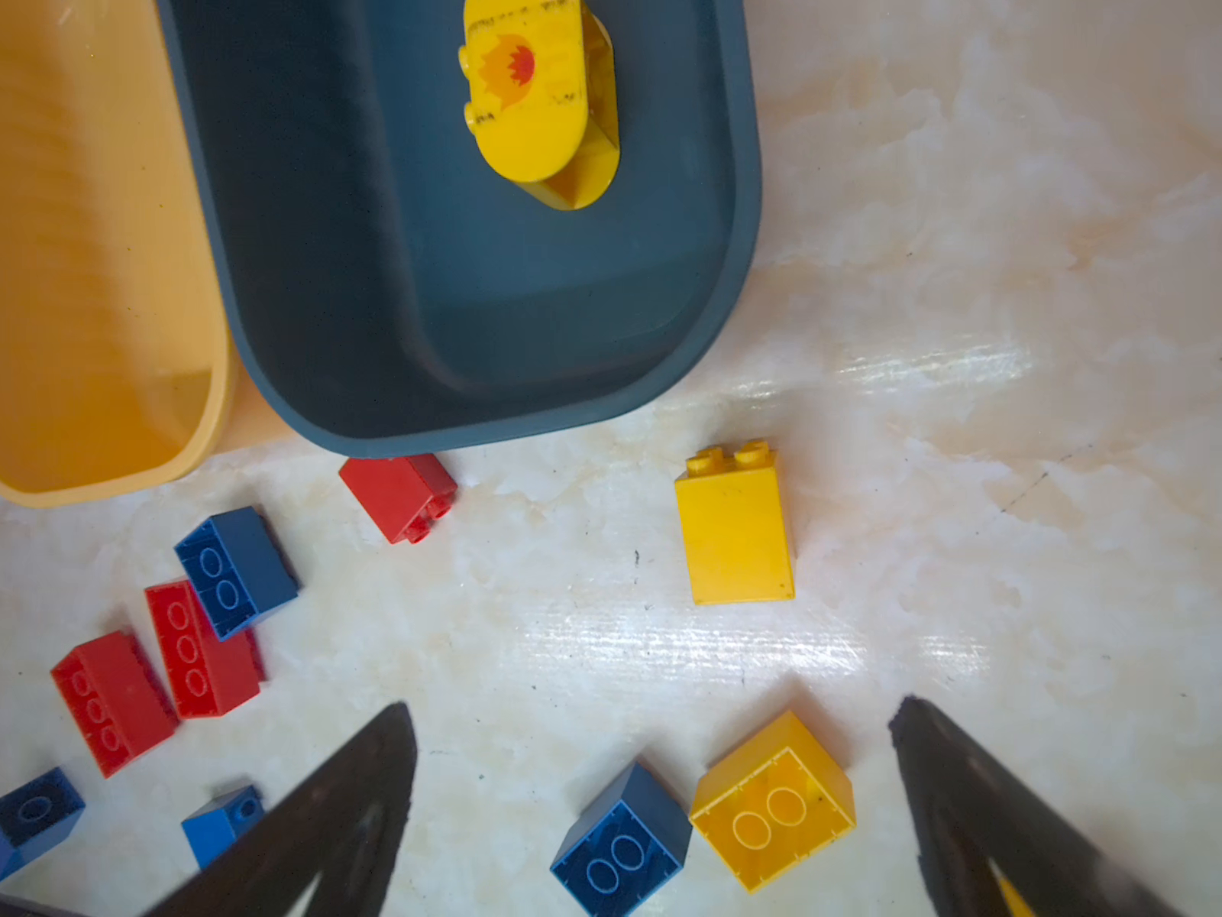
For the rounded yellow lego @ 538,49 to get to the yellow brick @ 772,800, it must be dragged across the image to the right.
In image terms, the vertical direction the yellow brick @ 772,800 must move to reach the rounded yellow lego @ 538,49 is up.
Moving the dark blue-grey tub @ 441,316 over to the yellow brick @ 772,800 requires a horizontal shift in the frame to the right.
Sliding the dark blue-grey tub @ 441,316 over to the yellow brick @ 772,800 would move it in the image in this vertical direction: down.
